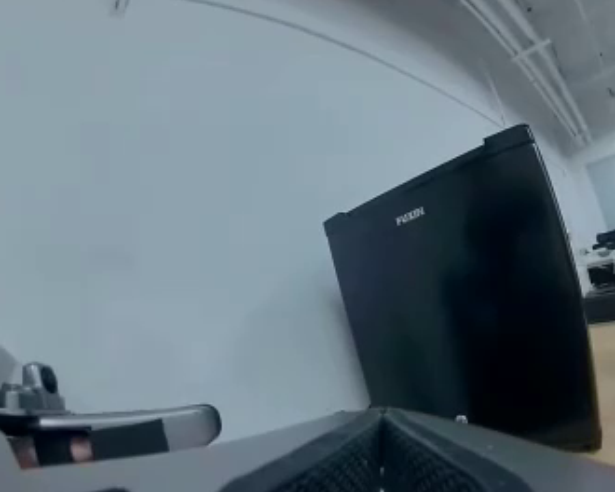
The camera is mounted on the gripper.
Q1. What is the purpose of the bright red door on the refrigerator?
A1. The refrigerator's door is black, not red.

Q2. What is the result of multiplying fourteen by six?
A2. Eighty-four.

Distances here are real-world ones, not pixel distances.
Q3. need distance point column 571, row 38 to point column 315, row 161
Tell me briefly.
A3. About 4.581 metres.

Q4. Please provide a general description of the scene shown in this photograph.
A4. The photograph shows an indoor space with a dark, box-shaped appliance standing against a plain, pale wall. Parts of a gripper are visible along the lower edge, and pipes run along the ceiling at the upper right. The view is tilted and distorted by a wide-angle lens.

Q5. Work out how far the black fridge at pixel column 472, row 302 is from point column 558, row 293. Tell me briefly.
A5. 0.122 metres or so.

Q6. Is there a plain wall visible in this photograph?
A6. Yes, there is.

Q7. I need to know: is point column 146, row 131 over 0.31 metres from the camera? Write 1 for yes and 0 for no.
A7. 1

